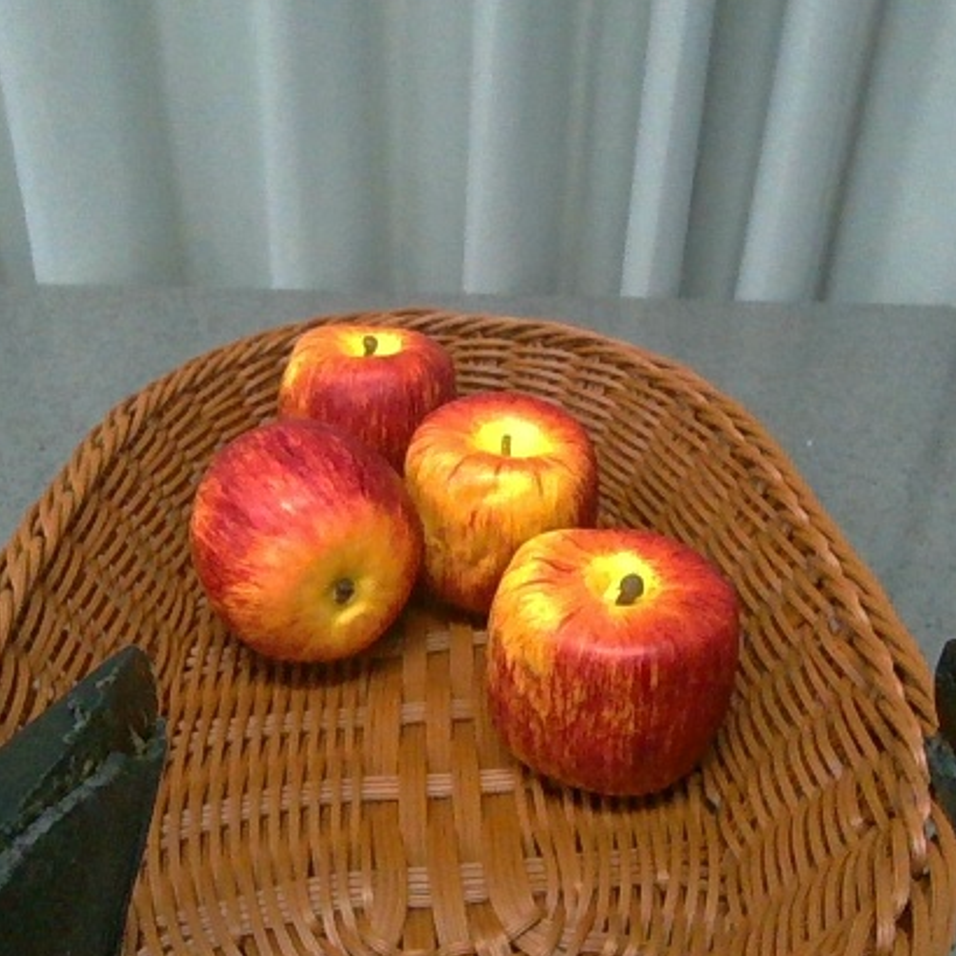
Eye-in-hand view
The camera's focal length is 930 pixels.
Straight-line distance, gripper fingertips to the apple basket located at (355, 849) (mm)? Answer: ~169 millimeters
